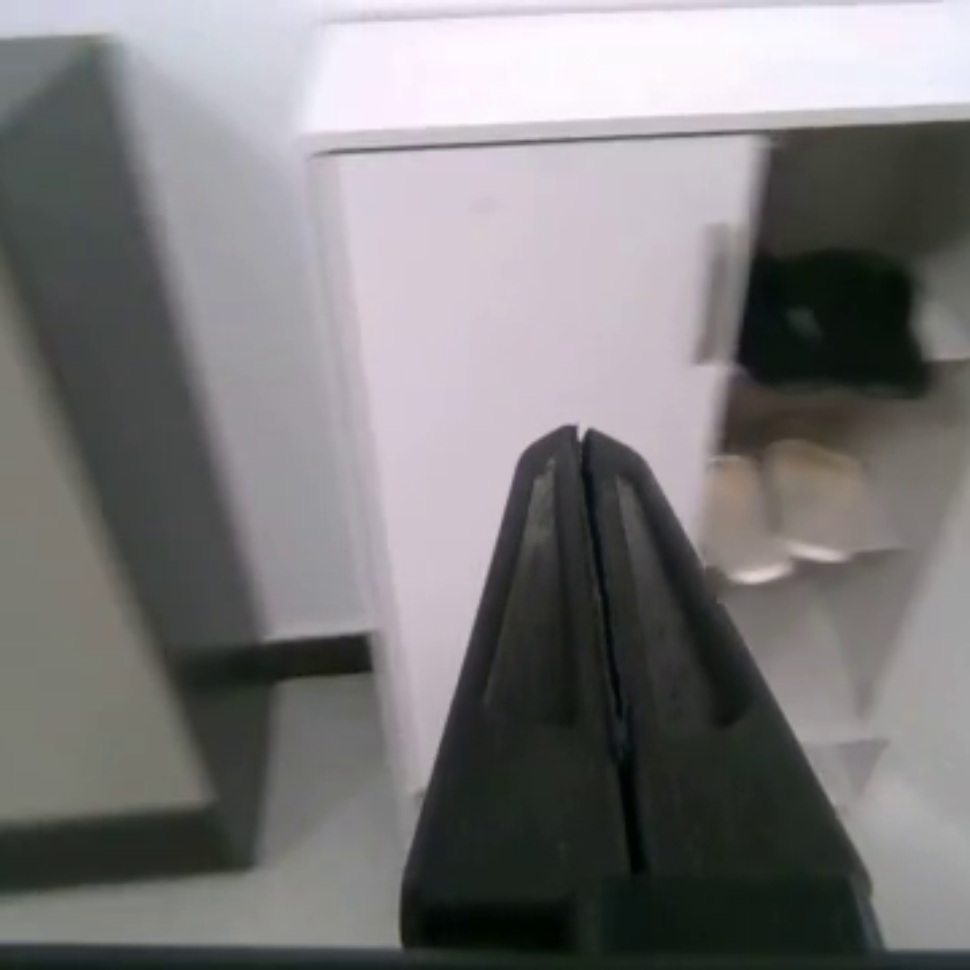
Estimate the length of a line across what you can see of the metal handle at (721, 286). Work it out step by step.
Actual span ≈ 8.2 cm
Opposite edges: (715, 361), (727, 224)
Span in pixels = √((727 − 715)² + (361 − 224)²) = 138 px
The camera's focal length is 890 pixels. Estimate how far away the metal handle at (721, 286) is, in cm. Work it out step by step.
Depth = focal length × actual span / span in pixels = 890 × 8.2 / 138 = 52.9 cm
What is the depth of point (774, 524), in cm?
78.3
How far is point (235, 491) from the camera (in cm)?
89.4
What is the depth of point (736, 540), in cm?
76.7
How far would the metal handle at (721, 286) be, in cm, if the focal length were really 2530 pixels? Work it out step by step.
Depth = focal length × actual span / span in pixels = 2530 × 8.2 / 138 = 150.3 cm
